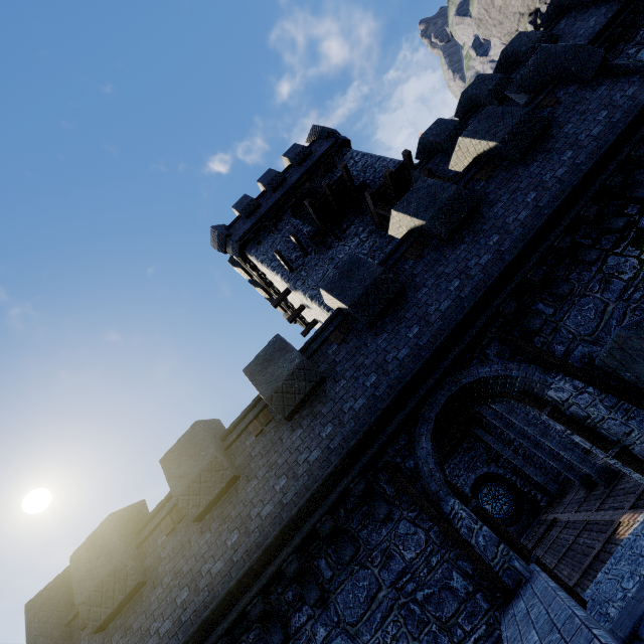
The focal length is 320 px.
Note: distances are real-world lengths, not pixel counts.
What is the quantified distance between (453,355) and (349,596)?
5.02 meters

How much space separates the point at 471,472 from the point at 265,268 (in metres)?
18.8

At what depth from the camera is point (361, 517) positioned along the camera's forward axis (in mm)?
6516

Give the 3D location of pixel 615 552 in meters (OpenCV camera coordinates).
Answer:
(5.63, 4.43, 6.18)

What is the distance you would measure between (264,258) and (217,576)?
1565cm

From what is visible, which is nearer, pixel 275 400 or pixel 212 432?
pixel 275 400

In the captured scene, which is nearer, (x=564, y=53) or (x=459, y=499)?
(x=459, y=499)

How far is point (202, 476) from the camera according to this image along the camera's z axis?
739cm

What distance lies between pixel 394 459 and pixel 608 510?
6649mm

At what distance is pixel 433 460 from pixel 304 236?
14.9 metres

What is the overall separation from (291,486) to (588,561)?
6.80 meters

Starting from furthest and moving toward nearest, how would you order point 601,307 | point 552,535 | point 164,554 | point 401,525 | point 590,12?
point 590,12 → point 552,535 → point 164,554 → point 601,307 → point 401,525

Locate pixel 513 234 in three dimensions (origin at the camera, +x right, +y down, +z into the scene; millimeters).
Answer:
(4542, -2062, 7629)

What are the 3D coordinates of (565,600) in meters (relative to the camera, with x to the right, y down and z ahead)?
(2.36, 2.70, 3.13)

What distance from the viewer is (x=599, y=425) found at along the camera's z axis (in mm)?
5949

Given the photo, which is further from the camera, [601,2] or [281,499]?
[601,2]

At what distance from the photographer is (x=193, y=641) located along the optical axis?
6.27m

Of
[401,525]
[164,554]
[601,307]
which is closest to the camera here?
[401,525]

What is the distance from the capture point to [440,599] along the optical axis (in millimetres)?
5449

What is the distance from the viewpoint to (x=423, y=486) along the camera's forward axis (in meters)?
6.34

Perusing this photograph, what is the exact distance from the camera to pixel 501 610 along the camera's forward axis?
16.7 feet

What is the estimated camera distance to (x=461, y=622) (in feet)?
17.1

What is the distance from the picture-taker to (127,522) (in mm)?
8055
